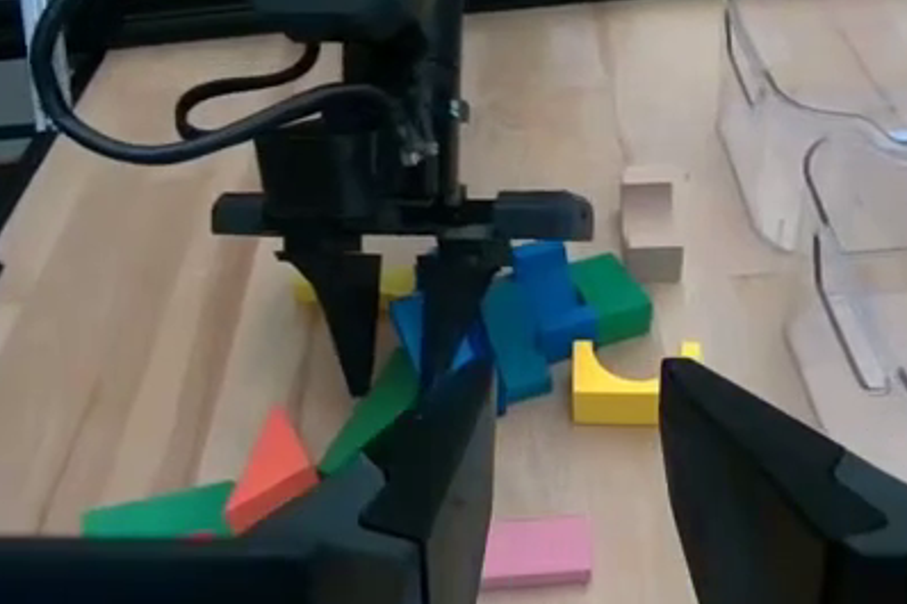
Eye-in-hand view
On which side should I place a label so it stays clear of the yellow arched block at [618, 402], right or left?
Left.
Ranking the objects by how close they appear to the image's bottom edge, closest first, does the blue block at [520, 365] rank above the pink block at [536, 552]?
No.
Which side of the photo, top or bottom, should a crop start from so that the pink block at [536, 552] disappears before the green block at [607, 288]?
Bottom.
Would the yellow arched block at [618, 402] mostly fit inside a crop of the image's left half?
No.
